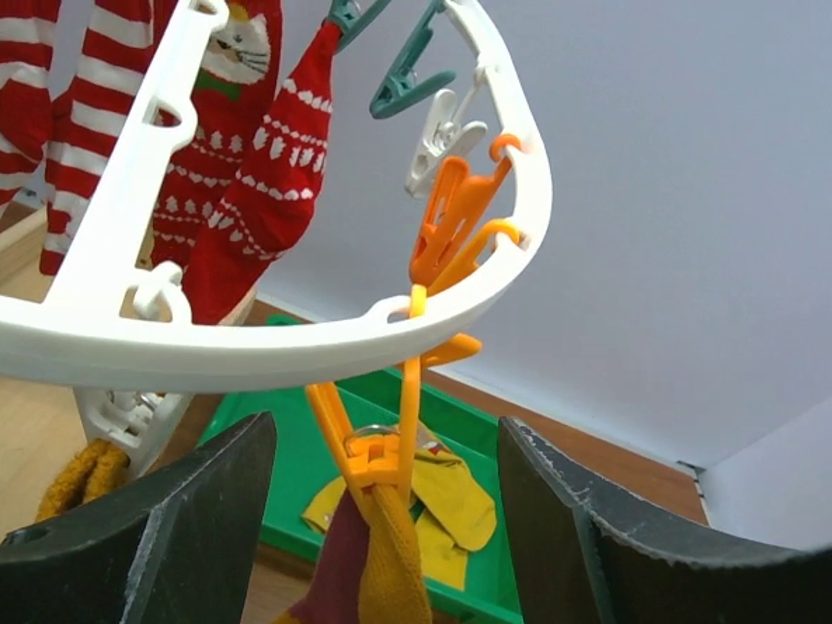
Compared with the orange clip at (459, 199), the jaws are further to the left in the image.
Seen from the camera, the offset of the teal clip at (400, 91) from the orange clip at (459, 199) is 2.7 centimeters to the left, 8.1 centimeters up and 7.8 centimeters forward.
